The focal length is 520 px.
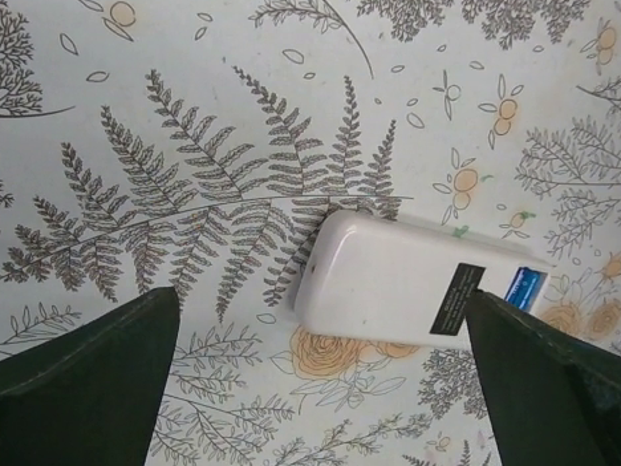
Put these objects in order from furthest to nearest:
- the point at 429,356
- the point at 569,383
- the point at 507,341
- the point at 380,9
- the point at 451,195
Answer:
the point at 429,356, the point at 451,195, the point at 380,9, the point at 507,341, the point at 569,383

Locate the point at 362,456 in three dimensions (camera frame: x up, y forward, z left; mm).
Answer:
(-122, 282, -29)

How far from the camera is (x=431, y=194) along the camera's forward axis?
23.5 cm

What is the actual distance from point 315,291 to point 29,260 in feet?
0.344

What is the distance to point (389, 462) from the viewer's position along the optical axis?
293 mm

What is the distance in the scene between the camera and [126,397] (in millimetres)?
114

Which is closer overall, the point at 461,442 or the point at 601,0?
the point at 601,0

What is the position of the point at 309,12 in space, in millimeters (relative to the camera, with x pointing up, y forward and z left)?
(79, 187, 0)

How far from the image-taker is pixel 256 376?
237mm

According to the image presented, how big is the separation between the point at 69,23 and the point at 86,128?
0.106 ft

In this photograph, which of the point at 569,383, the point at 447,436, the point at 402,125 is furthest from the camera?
the point at 447,436

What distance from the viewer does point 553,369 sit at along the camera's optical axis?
0.092 metres

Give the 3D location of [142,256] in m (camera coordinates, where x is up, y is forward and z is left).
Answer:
(-0.009, 0.198, 0.063)

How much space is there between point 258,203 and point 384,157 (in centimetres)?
5.7

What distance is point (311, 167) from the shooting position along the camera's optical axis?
0.209 m

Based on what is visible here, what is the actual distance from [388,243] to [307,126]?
57 mm

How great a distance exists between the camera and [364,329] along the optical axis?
0.226m

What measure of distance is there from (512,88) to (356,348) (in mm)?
140

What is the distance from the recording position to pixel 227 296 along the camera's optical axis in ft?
0.713

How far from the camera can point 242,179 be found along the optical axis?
0.201 meters

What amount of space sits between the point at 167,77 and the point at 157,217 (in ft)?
0.165

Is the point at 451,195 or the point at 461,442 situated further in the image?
the point at 461,442

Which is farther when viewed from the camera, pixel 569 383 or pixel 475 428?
pixel 475 428
